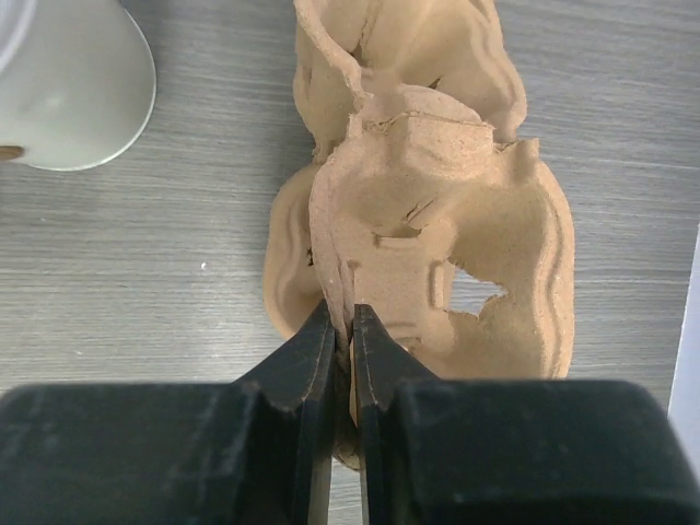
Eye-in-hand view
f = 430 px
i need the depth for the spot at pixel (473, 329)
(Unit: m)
0.186 metres

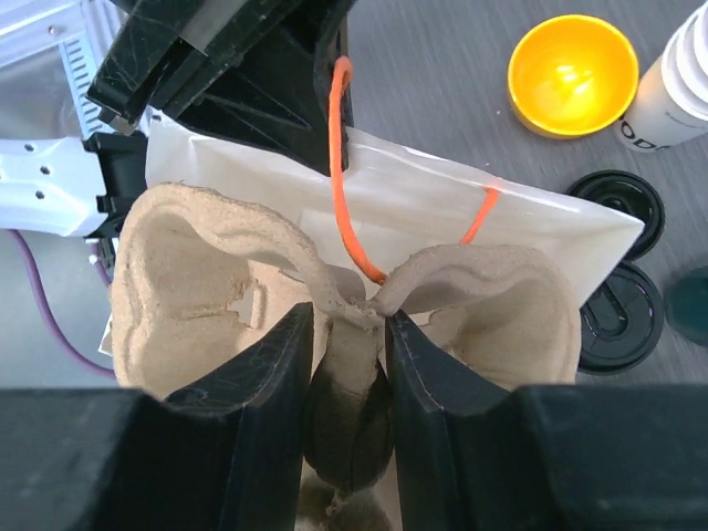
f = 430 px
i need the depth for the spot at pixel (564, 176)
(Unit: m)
0.434 metres

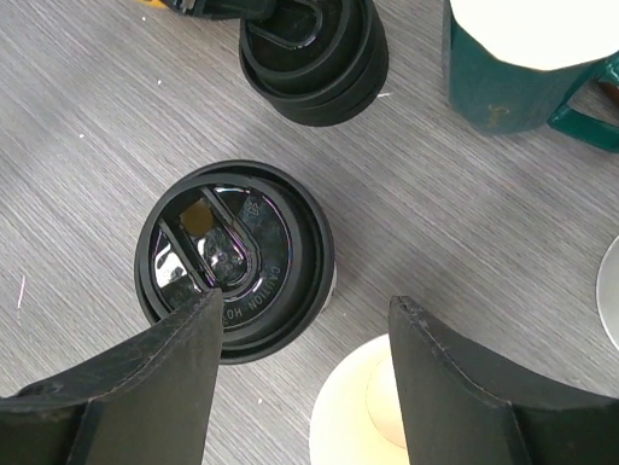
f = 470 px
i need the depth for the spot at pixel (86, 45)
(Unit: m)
0.375 metres

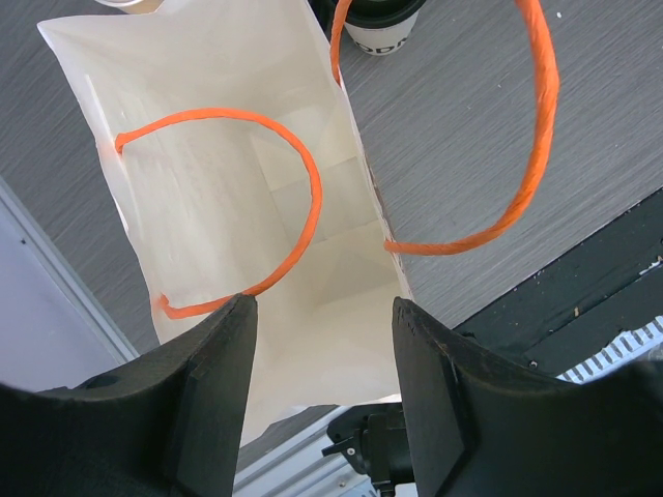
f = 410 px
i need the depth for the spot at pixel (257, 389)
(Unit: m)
0.239 metres

